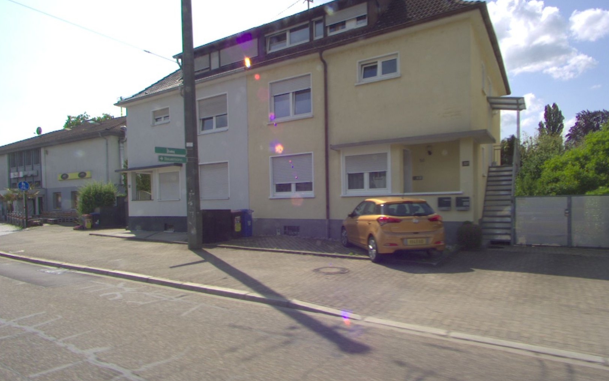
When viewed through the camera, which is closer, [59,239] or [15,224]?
[59,239]

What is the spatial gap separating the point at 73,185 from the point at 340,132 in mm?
28006

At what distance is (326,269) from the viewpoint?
7.81 m

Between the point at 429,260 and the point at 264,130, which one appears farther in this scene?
the point at 264,130

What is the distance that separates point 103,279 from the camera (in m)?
7.90

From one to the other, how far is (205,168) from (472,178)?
452 inches

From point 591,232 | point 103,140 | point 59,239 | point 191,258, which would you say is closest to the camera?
point 191,258

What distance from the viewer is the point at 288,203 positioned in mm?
14511

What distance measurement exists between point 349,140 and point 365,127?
69 cm

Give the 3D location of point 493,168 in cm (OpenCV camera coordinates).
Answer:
(752, -83, 1467)

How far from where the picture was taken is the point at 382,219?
27.7 feet

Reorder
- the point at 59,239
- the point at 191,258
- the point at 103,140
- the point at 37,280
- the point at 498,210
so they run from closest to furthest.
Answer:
the point at 37,280
the point at 191,258
the point at 498,210
the point at 59,239
the point at 103,140

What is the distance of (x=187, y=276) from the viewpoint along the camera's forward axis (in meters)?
7.65

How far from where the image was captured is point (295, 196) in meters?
14.3

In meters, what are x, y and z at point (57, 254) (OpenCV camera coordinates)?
(-7.52, 1.88, 11.16)

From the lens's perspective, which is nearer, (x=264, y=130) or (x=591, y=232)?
(x=591, y=232)

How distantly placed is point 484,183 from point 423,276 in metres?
7.34

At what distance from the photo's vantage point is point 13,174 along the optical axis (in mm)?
37404

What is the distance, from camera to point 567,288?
6282 mm

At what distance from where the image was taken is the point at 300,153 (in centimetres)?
1425

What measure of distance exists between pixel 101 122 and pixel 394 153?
3307cm

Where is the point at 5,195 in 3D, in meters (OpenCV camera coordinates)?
(-28.72, 0.53, 35.51)

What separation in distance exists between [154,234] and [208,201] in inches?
105
